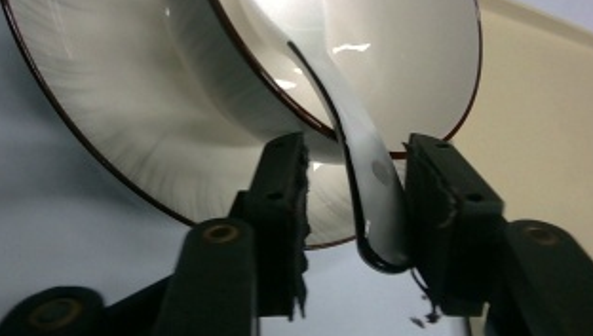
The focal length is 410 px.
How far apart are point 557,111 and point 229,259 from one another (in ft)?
1.21

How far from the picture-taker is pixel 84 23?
0.12m

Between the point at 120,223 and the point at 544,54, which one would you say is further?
the point at 544,54

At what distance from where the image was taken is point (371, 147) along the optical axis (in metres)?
0.09

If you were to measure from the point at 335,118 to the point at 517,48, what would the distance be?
292 mm

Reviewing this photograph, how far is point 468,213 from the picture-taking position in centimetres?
7.0

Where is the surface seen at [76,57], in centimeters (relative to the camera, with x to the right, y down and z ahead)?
(-6.2, -3.1, 11.8)

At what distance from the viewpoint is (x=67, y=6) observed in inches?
4.66

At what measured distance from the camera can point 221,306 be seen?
5.6cm

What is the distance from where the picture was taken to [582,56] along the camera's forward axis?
1.289ft

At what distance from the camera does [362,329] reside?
0.18 meters

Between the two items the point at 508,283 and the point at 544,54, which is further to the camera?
the point at 544,54

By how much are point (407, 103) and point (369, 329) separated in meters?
0.10

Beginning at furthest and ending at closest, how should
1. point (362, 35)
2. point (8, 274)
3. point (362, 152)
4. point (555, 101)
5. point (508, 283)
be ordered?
point (555, 101), point (362, 35), point (8, 274), point (362, 152), point (508, 283)

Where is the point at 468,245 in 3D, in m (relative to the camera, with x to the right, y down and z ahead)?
(0.031, 0.014, 0.073)

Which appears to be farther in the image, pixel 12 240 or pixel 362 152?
pixel 12 240

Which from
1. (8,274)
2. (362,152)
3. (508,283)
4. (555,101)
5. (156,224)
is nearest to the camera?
(508,283)

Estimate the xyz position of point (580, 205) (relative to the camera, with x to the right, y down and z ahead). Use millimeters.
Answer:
(241, 32, 336)

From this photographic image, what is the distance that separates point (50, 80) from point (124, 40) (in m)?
0.03

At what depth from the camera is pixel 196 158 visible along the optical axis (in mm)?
137

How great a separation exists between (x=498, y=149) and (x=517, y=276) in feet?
0.78

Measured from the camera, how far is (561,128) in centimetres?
33.8
